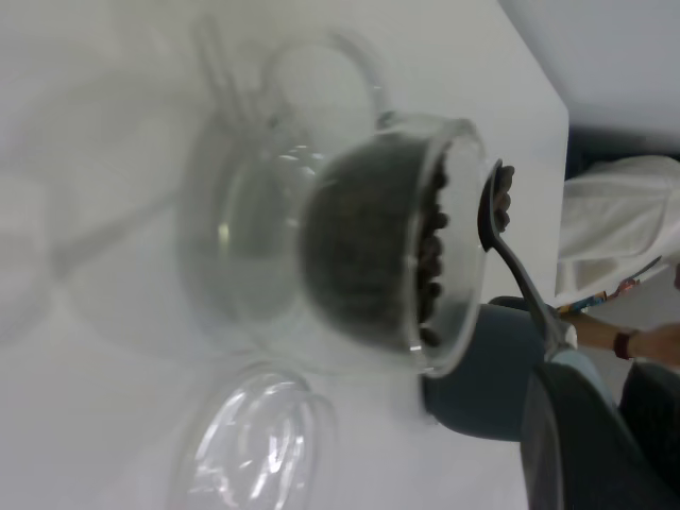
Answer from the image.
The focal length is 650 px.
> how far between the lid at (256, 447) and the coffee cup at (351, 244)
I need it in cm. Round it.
roughly 11 cm
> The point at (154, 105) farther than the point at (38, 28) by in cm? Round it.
roughly 4 cm
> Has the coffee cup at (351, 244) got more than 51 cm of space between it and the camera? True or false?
false
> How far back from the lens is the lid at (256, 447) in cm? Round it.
roughly 27 cm
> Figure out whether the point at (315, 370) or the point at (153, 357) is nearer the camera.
the point at (153, 357)
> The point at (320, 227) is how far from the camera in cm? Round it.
roughly 21 cm
